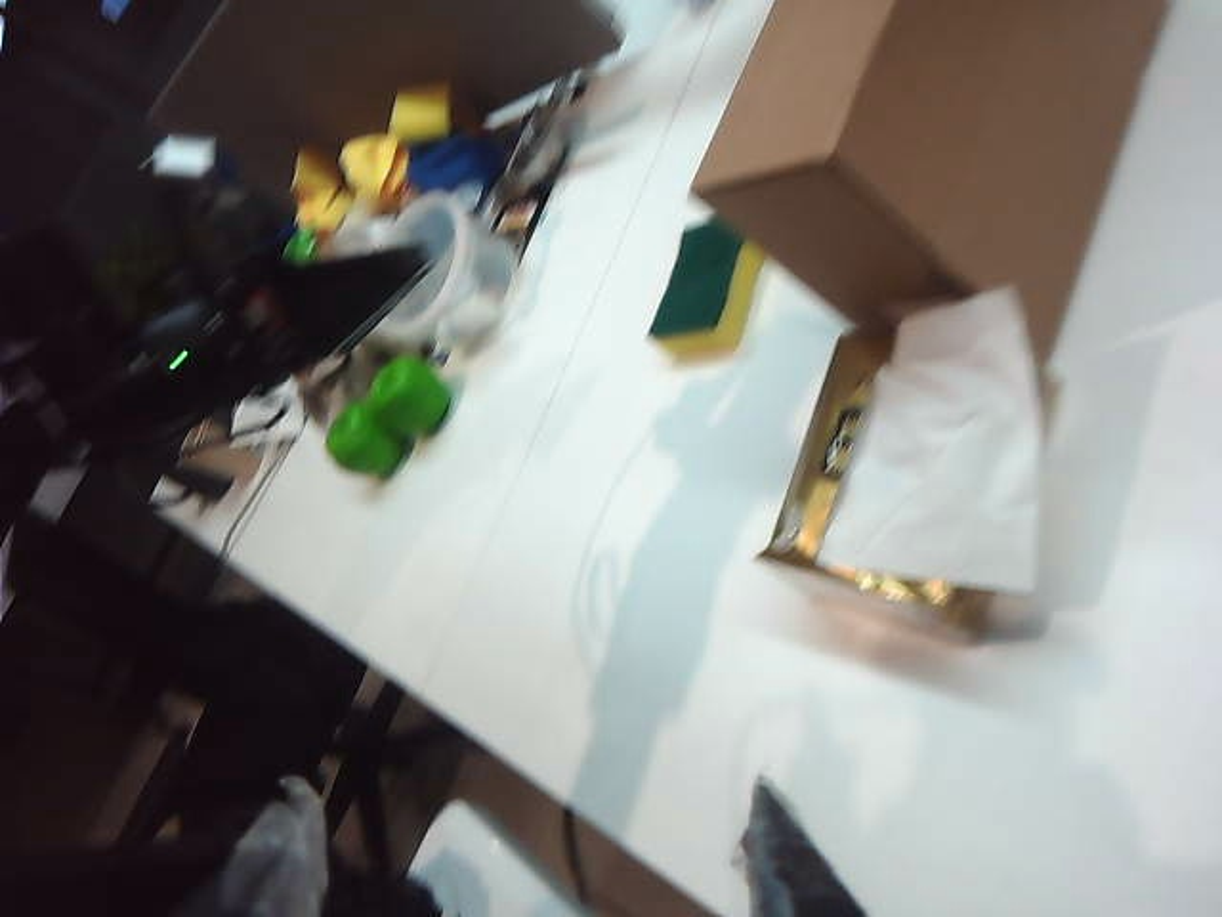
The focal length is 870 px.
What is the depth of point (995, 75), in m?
0.380
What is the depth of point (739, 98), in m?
0.407
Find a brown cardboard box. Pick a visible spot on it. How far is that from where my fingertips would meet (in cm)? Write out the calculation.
Where the fingertips would meet: at (540, 794), depth ≈ 9.6 cm
Brown cardboard box: at (909, 151), depth ≈ 35.5 cm
Ahead = object depth - fingertip depth = 35.5 - 9.6 = 25.9 cm
Right of the fingertips ≈ 12.6 cm
Down from the fingertips ≈ -16.1 cm
Straight-line distance = √(ahead² + right² + down²) = √(25.9² + 12.6² + (-16.1)²) = 33.0 cm
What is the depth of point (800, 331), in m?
0.574
